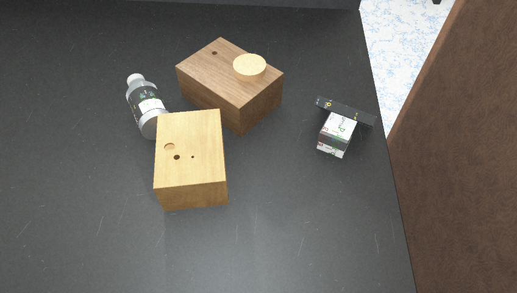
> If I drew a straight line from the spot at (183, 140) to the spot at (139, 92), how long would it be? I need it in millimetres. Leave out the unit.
136
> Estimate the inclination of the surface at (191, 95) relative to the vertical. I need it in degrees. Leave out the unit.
0
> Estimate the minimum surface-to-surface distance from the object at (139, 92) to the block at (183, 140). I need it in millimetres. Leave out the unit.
8
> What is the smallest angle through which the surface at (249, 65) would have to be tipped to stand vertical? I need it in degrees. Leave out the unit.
90
